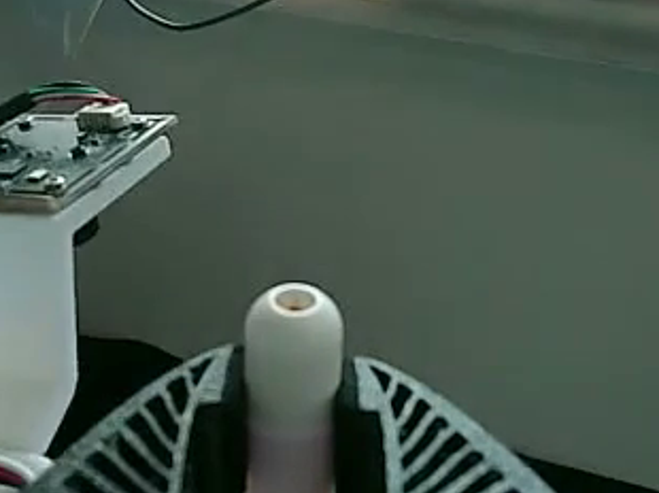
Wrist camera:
**What's the depth to the spot at (319, 430)? Answer in a sentence.**
The depth of the spot at (319, 430) is 12.8 cm.

**What's the camera depth reading for the spot at (366, 217)? Answer in a sentence.**
Looking through the camera, the spot at (366, 217) is about 46.8 cm away.

**Give the depth of the spot at (100, 451) relative to the camera. Answer in a sentence.**
From where the picture was taken, the spot at (100, 451) is about 10.8 cm away.

**In terms of distance from the camera, by what margin does the spot at (137, 96) exceed the spot at (589, 62)? Answer in a sentence.**
The spot at (137, 96) is farther from the camera than the spot at (589, 62) by 8.6 cm.

**What's the range from the camera to the spot at (353, 200)? Answer in a sentence.**
The spot at (353, 200) has a depth from the camera of 46.5 cm.

**Please estimate how far the spot at (589, 62) lies from the spot at (100, 451). Answer in a sentence.**
The straight-line distance between the spot at (589, 62) and the spot at (100, 451) is 31.9 cm.

**Tell me how far into the scene the spot at (402, 481) sits, measured from the camera. Answer in a sentence.**
The distance from the camera to the spot at (402, 481) is 10.4 cm.

